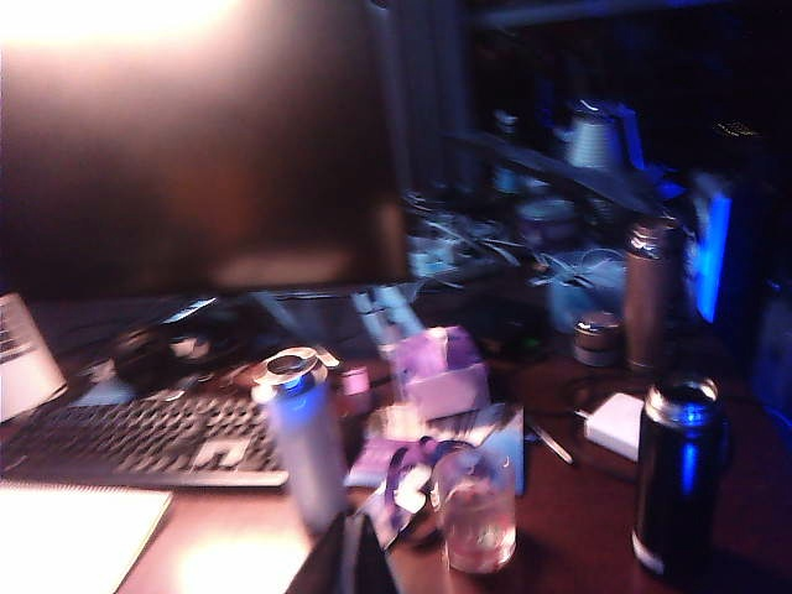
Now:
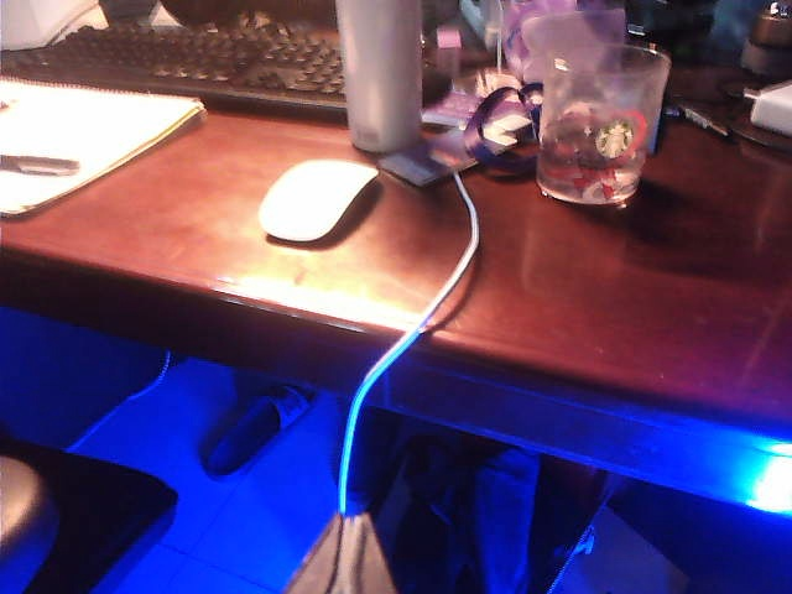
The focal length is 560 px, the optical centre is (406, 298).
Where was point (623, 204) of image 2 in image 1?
[508, 564]
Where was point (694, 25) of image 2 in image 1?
[536, 321]
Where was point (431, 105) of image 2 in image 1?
[352, 462]
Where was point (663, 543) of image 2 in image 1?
out of view
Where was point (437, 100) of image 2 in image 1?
[356, 454]
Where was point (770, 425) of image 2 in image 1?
out of view
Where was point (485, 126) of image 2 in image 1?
[398, 486]
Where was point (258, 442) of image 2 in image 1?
out of view
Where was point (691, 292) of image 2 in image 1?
out of view
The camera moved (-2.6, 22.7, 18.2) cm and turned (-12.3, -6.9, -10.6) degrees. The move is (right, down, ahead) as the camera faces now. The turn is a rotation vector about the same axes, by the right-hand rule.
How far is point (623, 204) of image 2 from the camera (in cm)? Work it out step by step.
In image 1: (508, 564)
Lens distortion: small
Without the rotation = (508, 564) rotated by (12.3, 6.9, 10.6) degrees = (531, 452)
Shift in y = 452 - 204 = 248 px
Pixels from centre = 452 - 298 = 154 px
Depth = (focal length * move down - pixels from centre * move ahead) / shift = (560 * 22.7 - 154 * 18.2) / 248 = (12712 - 2802.8) / 248 = 9909.2 / 248 = 40.0 cm
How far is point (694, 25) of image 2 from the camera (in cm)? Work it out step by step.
In image 1: (536, 321)
Lens distortion: small
Without the rotation = (536, 321) rotated by (12.3, 6.9, 10.6) degrees = (616, 230)
Shift in y = 230 - 25 = 205 px
Pixels from centre = 230 - 298 = -68 px
Depth = (focal length * move down - pixels from centre * move ahead) / shift = (560 * 22.7 - (-68) * 18.2) / 205 = (12712 - (-1237.6)) / 205 = 13949.6 / 205 = 68.0 cm
